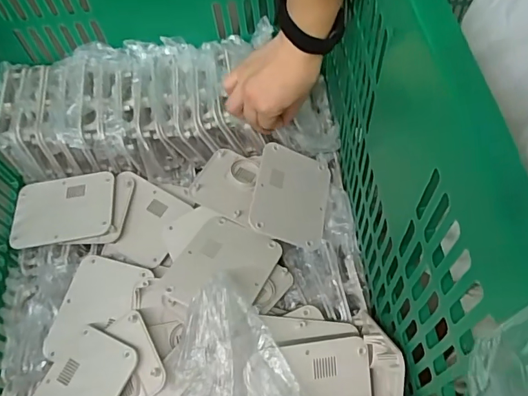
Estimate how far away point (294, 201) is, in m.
0.545
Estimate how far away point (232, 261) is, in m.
0.485
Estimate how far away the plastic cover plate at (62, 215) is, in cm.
55.7
